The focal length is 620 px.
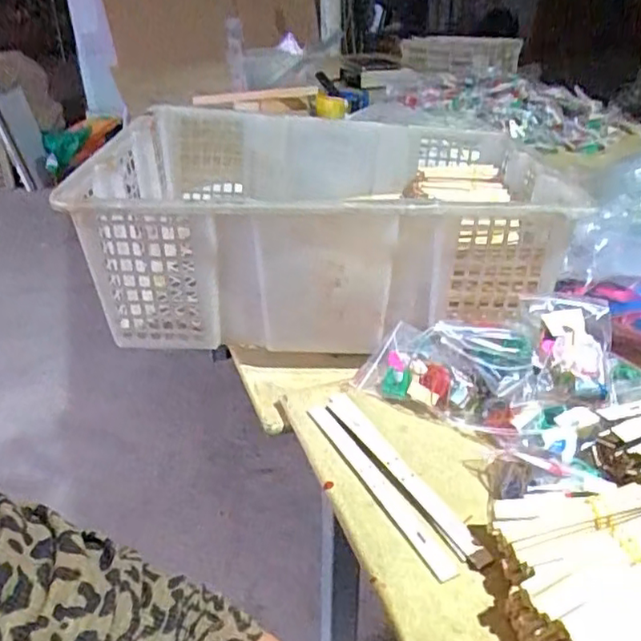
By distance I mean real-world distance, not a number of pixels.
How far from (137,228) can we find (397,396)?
0.911 ft

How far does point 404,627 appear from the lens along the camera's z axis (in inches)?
15.08

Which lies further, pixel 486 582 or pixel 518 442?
pixel 518 442

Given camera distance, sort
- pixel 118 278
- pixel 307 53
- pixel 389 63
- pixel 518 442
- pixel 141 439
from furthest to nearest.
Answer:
1. pixel 389 63
2. pixel 307 53
3. pixel 141 439
4. pixel 118 278
5. pixel 518 442

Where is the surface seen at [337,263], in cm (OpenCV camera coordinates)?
(1.6, -5.3, 57.3)

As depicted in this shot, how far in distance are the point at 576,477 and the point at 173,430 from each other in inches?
52.96

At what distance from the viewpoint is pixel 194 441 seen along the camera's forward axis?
164.0 centimetres

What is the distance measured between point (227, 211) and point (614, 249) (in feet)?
1.401

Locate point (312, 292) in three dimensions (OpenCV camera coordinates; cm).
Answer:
(-0.8, -2.6, 59.2)

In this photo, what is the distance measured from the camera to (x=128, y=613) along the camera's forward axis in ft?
0.900

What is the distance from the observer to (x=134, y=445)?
1651mm

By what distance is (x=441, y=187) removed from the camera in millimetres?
796

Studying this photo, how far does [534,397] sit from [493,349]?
5.6 cm

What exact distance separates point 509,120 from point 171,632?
4.652 feet

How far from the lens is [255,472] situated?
4.997 ft

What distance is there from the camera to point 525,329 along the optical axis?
56.0 cm

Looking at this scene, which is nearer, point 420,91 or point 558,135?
point 558,135

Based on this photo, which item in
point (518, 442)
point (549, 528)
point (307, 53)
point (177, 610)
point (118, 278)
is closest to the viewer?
point (177, 610)

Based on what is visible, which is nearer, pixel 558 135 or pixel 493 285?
pixel 493 285

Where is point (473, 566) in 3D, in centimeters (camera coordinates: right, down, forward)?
(10.4, 16.8, 42.5)

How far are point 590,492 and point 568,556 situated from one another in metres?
0.077

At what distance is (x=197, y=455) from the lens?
1601 millimetres

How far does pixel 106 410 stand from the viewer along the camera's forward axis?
1.793 metres
